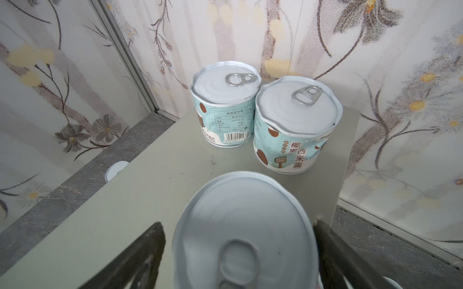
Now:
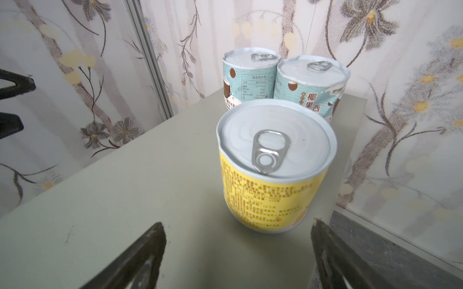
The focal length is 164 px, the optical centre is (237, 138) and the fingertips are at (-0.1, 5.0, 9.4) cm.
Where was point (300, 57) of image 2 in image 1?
[284, 77]
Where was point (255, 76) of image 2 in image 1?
[229, 112]
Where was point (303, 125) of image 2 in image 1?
[279, 223]
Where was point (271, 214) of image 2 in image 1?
out of view
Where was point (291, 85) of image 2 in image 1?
[272, 131]
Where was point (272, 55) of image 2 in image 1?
[251, 75]
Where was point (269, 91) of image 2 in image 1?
[248, 122]
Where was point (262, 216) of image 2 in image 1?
out of view
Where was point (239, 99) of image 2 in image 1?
[214, 132]
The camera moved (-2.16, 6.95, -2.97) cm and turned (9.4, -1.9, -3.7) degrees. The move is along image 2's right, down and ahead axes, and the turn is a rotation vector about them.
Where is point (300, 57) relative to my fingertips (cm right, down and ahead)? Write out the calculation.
Match in image 1: (284, 77)
Lens distortion: small
Without the rotation = (284, 77) rotated by (-9.4, 1.9, 3.7) degrees = (291, 109)
Disparity in y = 109 − 57 = 52 px
Pixels from centre = 109 − 138 = -29 px
Depth = (focal length × move down − pixels from centre × move ahead) ÷ disparity = (164 × 6.95 − (-29) × (-2.97)) ÷ 52 = (1139.8 − 86.13) ÷ 52 = 1053.67 ÷ 52 = 20.3 cm
Right of the camera ≈ 7.7 cm
Down from the camera ≈ -9.4 cm
Offset = (right, down, depth) − fingertips = (7.7, -9.4, 20.3) − (-0.1, 5.0, 9.4) = (7.8, -14.4, 10.9) cm
Would closing now pinch that exact spot? no
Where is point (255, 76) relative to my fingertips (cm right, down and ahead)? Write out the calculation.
Match in image 1: (229, 112)
Lens distortion: small
Without the rotation = (229, 112) rotated by (-9.4, 1.9, 3.7) degrees = (235, 139)
Disparity in y = 139 − 76 = 63 px
Pixels from centre = 139 − 138 = 1 px
Depth = (focal length × move down − pixels from centre × move ahead) ÷ disparity = (164 × 6.95 − 1 × (-2.97)) ÷ 63 = (1139.8 − (-2.97)) ÷ 63 = 1142.77 ÷ 63 = 18.1 cm
Right of the camera ≈ 1.9 cm
Down from the camera ≈ -6.4 cm
Offset = (right, down, depth) − fingertips = (1.9, -6.4, 18.1) − (-0.1, 5.0, 9.4) = (2.0, -11.4, 8.7) cm
Would closing now pinch that exact spot? no
